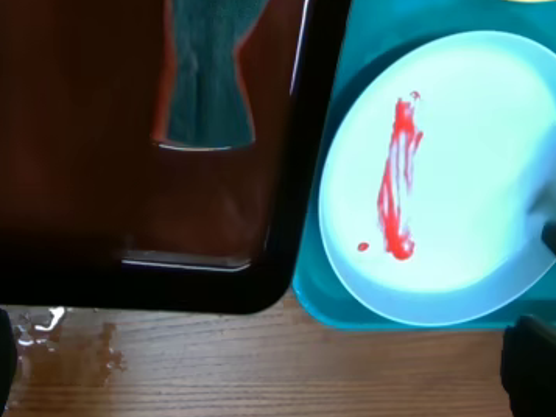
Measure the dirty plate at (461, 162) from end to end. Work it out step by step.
True size ≈ 19.0 cm
Edge pixels: (374, 310), (539, 45)
Size in pixels = √((539 − 374)² + (310 − 45)²) = 312 px
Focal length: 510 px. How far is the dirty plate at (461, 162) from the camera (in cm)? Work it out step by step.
Distance = focal length × true size ÷ size in pixels = 510 × 19.0 ÷ 312 = 31.1 cm
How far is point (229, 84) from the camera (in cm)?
26.6
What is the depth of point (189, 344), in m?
0.315
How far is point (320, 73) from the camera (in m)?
0.269
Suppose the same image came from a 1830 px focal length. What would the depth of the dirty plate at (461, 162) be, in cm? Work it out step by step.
Distance = focal length × true size ÷ size in pixels = 1830 × 19.0 ÷ 312 = 111.4 cm
